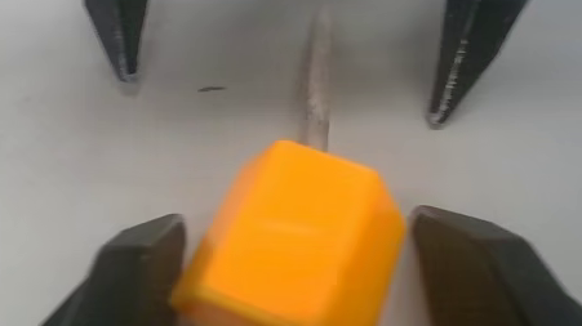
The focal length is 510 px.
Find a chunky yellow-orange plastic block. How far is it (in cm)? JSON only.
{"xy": [289, 271], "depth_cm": 7.1}
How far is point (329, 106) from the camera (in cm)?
11.9
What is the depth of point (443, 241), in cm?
8.5
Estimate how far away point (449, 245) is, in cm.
8.3
